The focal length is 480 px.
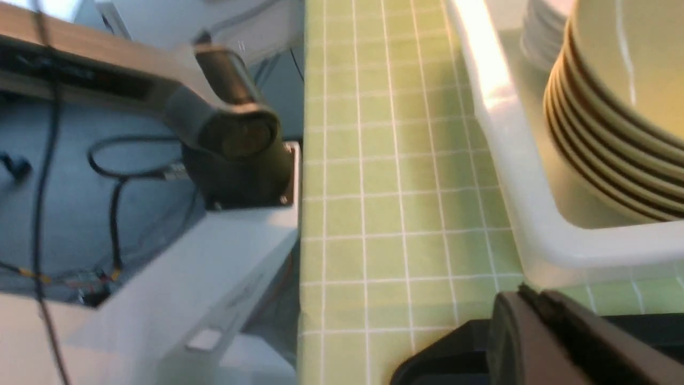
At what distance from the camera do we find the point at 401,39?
622 mm

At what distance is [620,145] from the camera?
0.338 m

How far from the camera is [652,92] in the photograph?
0.386 meters

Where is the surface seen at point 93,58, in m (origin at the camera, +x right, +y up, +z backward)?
(-0.182, 0.101, -0.344)

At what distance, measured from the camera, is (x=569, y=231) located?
310mm

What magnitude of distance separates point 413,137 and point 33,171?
4.835 ft

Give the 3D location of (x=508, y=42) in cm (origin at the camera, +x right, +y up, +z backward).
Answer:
(19.3, 19.5, -59.8)

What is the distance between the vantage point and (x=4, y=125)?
5.518 ft

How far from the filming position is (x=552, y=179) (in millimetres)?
486

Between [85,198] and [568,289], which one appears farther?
[85,198]

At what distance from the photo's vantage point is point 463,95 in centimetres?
56.4

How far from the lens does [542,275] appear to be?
41.7 centimetres

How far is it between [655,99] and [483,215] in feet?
0.579

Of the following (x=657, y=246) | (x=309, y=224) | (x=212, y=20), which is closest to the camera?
(x=657, y=246)

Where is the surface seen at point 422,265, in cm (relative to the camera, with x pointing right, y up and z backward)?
(6.8, -6.2, -46.6)

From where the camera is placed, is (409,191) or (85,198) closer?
(409,191)

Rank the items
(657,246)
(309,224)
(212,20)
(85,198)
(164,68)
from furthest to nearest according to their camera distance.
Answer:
(85,198) → (212,20) → (309,224) → (164,68) → (657,246)

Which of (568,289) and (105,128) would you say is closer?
(568,289)

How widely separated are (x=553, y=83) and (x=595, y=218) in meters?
0.135

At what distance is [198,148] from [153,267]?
0.615 feet

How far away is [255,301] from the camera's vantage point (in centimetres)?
58.3

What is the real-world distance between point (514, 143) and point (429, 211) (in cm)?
15.8

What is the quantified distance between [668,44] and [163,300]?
54.0cm
